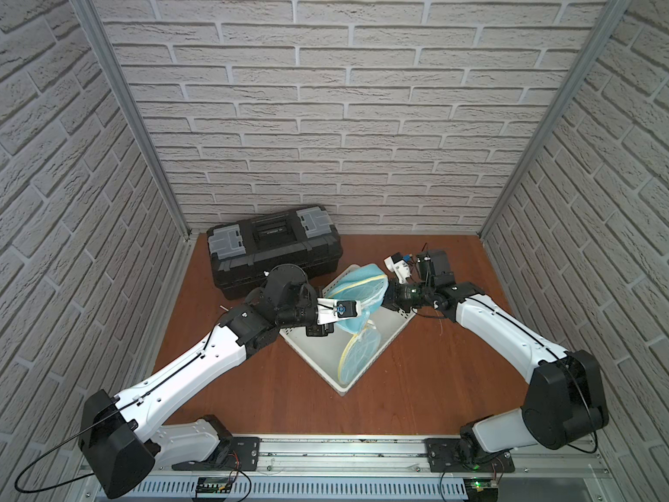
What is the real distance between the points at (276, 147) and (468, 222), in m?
0.787
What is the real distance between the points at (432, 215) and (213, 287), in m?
0.844
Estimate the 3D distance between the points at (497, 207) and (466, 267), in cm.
24.9
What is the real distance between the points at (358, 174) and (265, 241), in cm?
39.4
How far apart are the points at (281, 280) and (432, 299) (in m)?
0.324
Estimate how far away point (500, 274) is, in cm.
116.7
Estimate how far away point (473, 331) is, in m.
0.584
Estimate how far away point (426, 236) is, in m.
1.228
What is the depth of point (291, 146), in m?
0.987
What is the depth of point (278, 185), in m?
1.105
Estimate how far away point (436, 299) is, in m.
0.638
